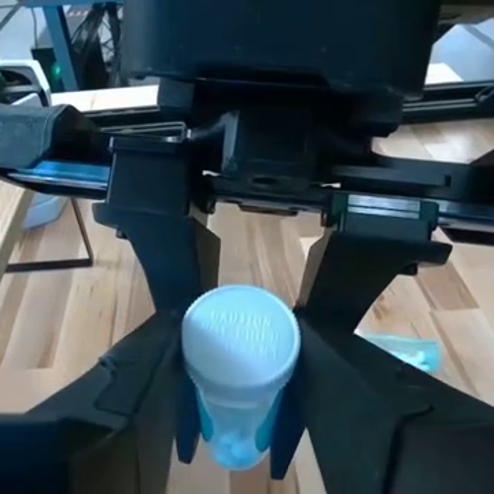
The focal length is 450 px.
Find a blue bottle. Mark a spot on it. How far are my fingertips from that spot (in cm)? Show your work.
Where the fingertips would meet: at (244, 328), depth: about 11.0 cm
Blue bottle: at (238, 360), depth: about 8.9 cm
Forward = object depth - fingertip depth = 8.9 - 11.0 = -2.1 cm
Right of the fingertips: about -0.3 cm
Down from the fingertips: about 0.3 cm
Distance = sqrt(forward^2 + right^2 + down^2) = sqrt((-2.1)^2 + (-0.3)^2 + 0.3^2) = 2.1 cm
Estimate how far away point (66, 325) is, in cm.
38.4
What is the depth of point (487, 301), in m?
0.374
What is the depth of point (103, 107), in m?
0.651
